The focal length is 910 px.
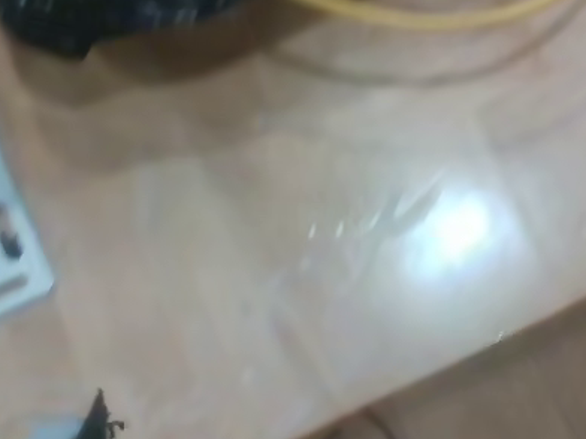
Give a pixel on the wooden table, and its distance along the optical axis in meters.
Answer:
(410, 229), 0.405 meters

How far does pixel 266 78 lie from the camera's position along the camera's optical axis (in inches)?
16.26

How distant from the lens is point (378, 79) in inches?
15.97

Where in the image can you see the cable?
(410,17)

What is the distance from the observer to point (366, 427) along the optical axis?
1203 mm

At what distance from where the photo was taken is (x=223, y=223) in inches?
16.36

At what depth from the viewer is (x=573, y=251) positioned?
1.293 ft

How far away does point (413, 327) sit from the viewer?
40.4 cm

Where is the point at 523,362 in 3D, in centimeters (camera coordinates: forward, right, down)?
(119.5, 30.7, 19.1)

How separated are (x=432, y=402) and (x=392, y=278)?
2.741ft

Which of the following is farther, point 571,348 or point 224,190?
point 571,348

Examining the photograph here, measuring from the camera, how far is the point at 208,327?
41.4cm

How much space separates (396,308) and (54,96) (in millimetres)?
183

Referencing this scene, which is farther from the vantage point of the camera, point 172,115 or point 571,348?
point 571,348

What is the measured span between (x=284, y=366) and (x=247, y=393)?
0.02m

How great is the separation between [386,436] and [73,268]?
852 mm

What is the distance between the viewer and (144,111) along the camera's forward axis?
0.42m

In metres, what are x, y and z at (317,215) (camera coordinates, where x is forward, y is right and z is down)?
(0.411, 0.011, -0.002)
